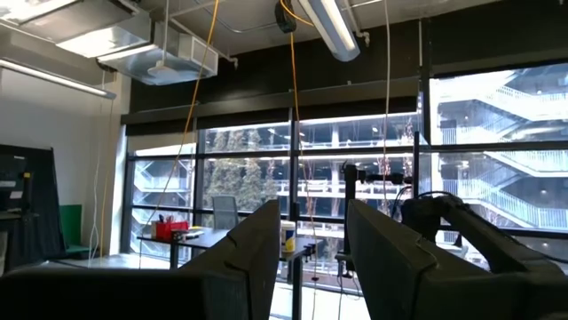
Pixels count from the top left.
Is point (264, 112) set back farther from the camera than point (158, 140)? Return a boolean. False
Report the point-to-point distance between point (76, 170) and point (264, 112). Approximately 9.9 ft
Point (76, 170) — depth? Approximately 14.1 ft
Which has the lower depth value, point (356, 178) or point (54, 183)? Point (356, 178)
